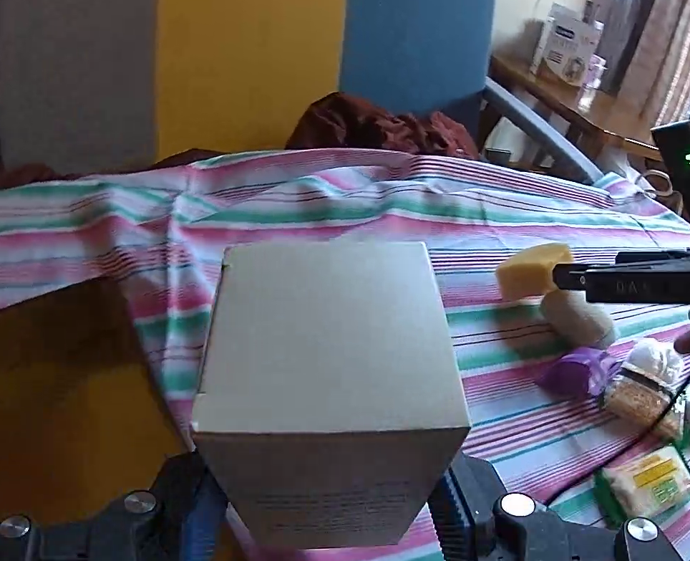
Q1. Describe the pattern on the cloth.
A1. The cloth has stripes in pink, green, white and dark colours.

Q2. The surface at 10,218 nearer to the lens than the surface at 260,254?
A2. no

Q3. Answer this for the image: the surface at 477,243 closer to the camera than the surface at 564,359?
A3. no

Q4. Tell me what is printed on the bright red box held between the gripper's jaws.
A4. The box between the jaws is not bright red but a plain pale beige or grey, with small lines of print on its front side.

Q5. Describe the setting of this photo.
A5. It looks like a room indoors, with a cloth-covered surface in front of a grey, yellow and blue backdrop and a wooden table in the back corner.

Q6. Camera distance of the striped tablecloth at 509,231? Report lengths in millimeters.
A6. about 482 mm

